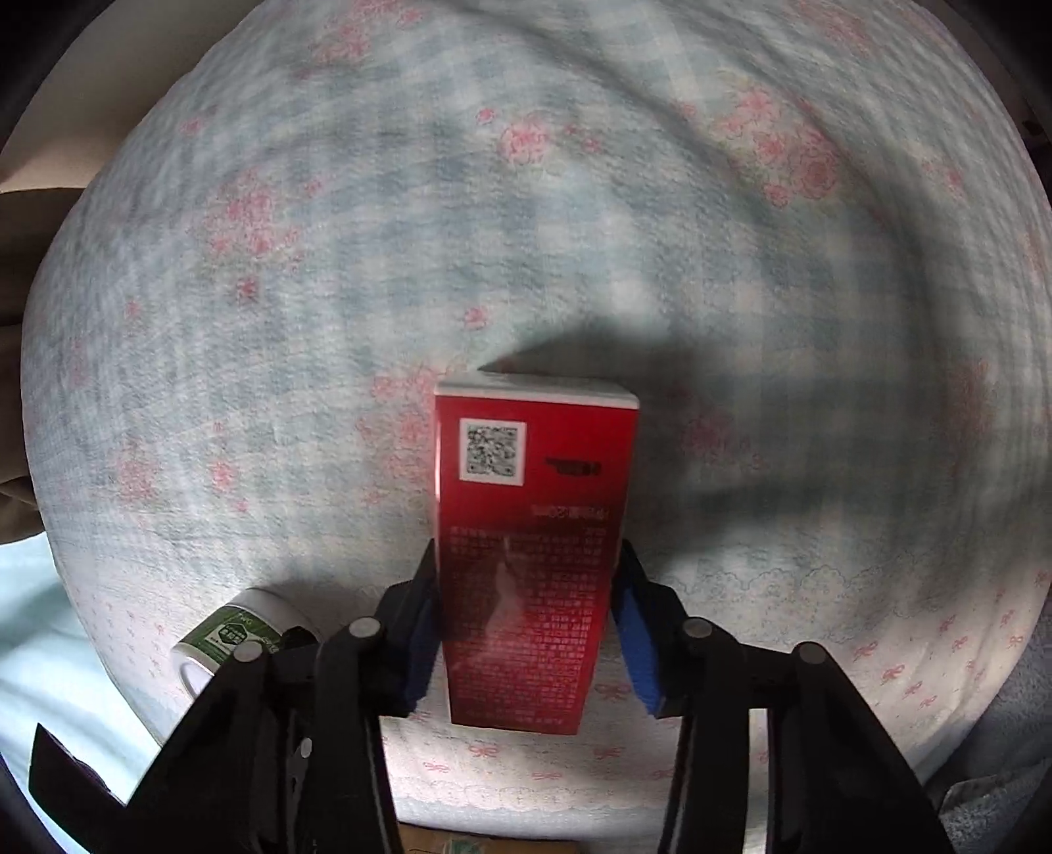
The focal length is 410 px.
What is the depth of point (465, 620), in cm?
9.3
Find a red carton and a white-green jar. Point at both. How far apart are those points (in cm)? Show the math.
Red carton: pixel (534, 454), depth: about 8.0 cm
White-green jar: pixel (257, 615), depth: about 13.2 cm
Offset in the image plane: about 13.4 cm
Depth offset = 13.2 - 8.0 = 5.2 cm
Straight-line distance = sqrt(offset in the image plane^2 + depth offset^2) = sqrt(13.4^2 + 5.2^2) = 14.4 cm
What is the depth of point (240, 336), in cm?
11.7
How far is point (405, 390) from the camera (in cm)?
11.5
